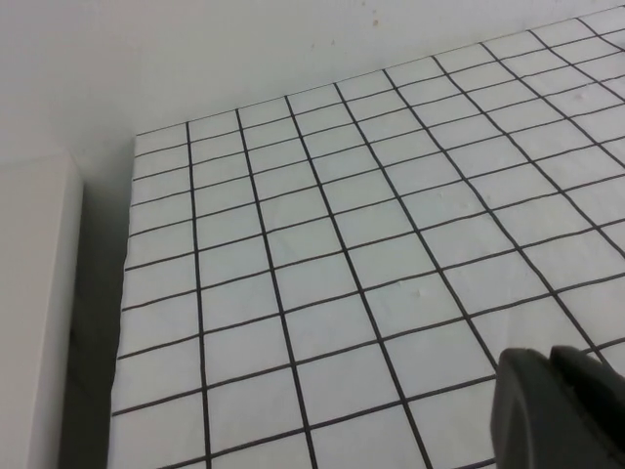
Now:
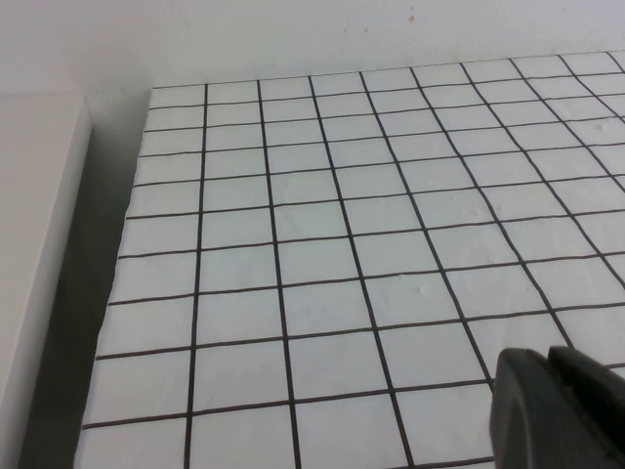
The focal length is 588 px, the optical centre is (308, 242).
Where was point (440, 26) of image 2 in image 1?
[406, 24]
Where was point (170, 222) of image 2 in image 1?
[168, 266]
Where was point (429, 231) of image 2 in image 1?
[421, 231]
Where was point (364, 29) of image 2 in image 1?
[331, 41]
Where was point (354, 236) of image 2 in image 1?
[348, 250]
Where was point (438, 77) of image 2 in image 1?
[412, 74]
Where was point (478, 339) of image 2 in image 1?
[483, 334]
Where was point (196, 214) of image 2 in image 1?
[192, 254]
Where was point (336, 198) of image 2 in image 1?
[326, 214]
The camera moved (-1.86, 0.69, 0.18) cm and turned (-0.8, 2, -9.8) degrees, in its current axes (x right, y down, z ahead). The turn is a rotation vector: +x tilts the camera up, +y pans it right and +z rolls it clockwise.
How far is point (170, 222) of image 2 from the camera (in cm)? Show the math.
Match in image 1: (168, 266)
Lens distortion: small
Without the rotation = (168, 266) rotated by (0.8, -2, 9.8) degrees = (145, 232)
Shift in x = 145 − 170 = -25 px
Pixels from centre = 145 − 308 = -163 px
Depth = (focal length × move right − pixels from centre × move ahead) ÷ shift = (588 × (-1.86) − (-163) × 0.18) ÷ (-25) = (-1093.68 − (-29.34)) ÷ (-25) = -1064.34 ÷ (-25) = 42.6 cm
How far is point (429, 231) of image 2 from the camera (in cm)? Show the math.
Match in image 1: (421, 231)
Lens distortion: small
Without the rotation = (421, 231) rotated by (0.8, -2, 9.8) degrees = (401, 240)
Shift in x = 401 − 429 = -28 px
Pixels from centre = 401 − 308 = 93 px
Depth = (focal length × move right − pixels from centre × move ahead) ÷ shift = (588 × (-1.86) − 93 × 0.18) ÷ (-28) = (-1093.68 − 16.74) ÷ (-28) = -1110.42 ÷ (-28) = 39.7 cm
